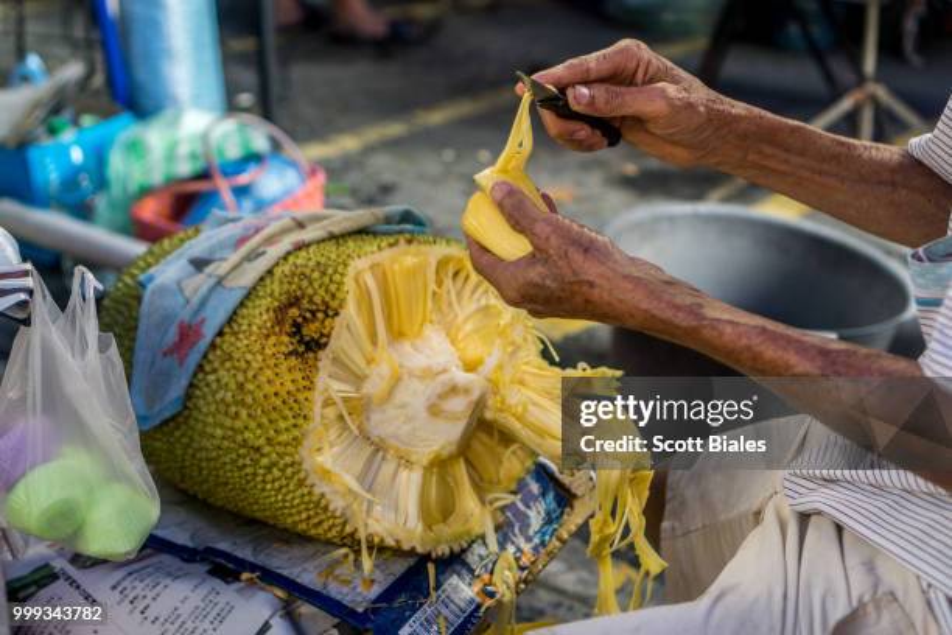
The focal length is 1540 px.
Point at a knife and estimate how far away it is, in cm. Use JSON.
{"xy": [565, 109], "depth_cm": 121.7}
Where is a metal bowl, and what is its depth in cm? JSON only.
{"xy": [761, 276], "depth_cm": 175.9}
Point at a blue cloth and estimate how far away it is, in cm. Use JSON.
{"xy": [221, 291], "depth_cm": 122.3}
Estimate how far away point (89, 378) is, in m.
1.060
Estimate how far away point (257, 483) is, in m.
1.190
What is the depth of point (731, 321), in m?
1.042
